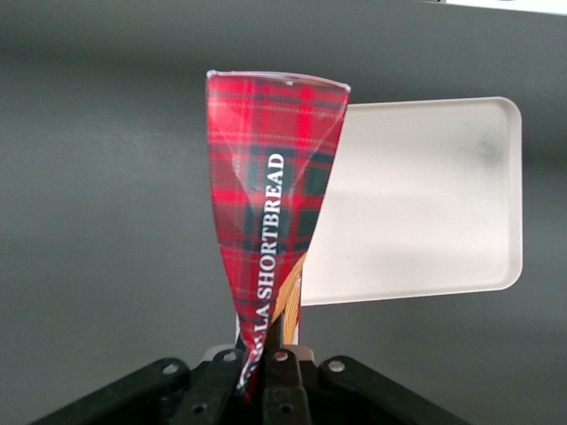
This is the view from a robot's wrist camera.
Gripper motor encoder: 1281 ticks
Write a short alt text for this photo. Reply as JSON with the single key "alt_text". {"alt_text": "A black gripper holding a red tartan shortbread package beside a white tray on a grey surface"}
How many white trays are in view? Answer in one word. One
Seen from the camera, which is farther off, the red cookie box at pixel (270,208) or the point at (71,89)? The point at (71,89).
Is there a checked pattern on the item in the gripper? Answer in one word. Yes
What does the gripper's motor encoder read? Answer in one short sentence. The gripper's motor encoder reads 1281 ticks.
